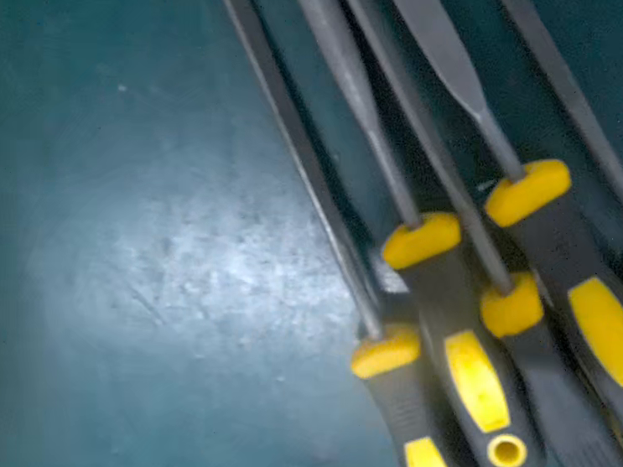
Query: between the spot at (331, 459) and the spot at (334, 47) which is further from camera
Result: the spot at (331, 459)
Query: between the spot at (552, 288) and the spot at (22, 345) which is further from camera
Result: the spot at (22, 345)
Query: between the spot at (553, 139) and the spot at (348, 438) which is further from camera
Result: the spot at (348, 438)
